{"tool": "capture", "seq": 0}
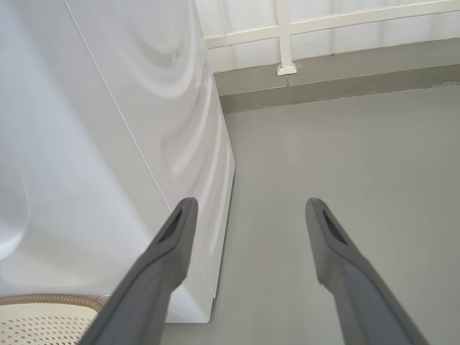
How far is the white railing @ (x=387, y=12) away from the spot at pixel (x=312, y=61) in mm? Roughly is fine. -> 296 mm
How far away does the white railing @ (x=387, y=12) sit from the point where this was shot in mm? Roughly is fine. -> 847 mm
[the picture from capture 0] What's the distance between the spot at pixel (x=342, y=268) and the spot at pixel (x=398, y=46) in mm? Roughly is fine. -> 1207 mm
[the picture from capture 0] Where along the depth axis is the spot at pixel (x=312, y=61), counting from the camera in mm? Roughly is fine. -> 1050 mm
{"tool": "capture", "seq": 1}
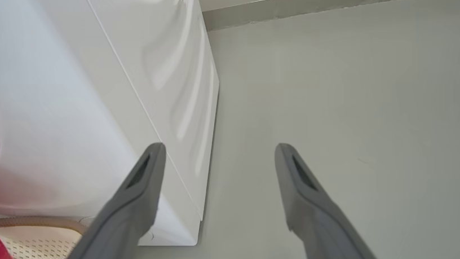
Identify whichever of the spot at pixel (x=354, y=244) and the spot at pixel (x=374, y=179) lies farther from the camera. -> the spot at pixel (x=374, y=179)
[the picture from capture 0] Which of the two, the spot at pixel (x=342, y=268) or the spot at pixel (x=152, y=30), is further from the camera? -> the spot at pixel (x=152, y=30)
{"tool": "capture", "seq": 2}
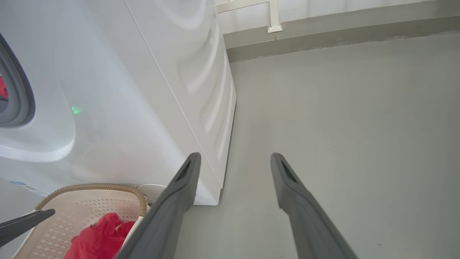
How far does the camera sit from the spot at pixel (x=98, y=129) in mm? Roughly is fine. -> 223 mm
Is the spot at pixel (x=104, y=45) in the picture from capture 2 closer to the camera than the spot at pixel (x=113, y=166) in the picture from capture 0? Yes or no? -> yes
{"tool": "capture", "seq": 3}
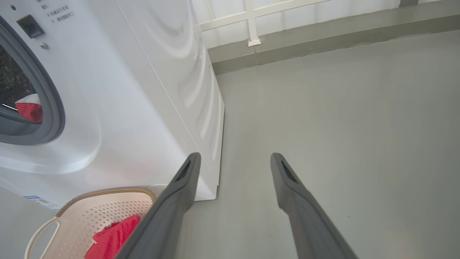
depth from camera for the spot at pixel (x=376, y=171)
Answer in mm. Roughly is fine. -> 421 mm
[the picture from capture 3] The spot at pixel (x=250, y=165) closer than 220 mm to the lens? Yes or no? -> no
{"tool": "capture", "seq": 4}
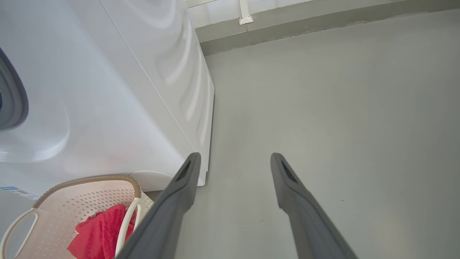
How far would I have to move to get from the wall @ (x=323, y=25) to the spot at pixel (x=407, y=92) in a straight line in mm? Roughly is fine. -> 528 mm
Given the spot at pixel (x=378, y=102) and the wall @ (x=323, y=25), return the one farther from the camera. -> the wall @ (x=323, y=25)
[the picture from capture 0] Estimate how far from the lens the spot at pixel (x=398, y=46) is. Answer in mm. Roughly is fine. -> 984 mm
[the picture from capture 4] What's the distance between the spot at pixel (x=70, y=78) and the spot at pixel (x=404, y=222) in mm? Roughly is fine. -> 565 mm
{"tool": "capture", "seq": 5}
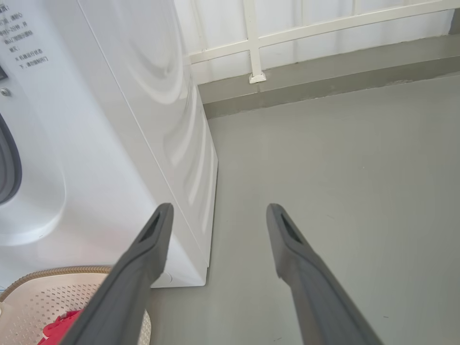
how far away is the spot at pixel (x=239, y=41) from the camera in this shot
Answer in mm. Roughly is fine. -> 971 mm
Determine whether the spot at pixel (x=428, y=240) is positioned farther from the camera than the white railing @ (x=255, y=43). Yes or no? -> no
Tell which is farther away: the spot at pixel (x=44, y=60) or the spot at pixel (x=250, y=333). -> the spot at pixel (x=250, y=333)
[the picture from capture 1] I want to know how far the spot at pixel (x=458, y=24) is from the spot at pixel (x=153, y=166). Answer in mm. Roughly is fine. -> 896 mm
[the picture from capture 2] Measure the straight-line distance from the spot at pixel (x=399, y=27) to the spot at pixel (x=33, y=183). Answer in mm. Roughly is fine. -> 1377 mm
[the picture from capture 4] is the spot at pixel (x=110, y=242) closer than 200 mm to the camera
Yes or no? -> no
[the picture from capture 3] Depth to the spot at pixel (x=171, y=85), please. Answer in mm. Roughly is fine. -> 303 mm
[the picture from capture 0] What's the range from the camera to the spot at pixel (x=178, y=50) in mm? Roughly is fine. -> 403 mm
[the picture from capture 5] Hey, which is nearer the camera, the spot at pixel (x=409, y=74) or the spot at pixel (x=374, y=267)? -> the spot at pixel (x=374, y=267)
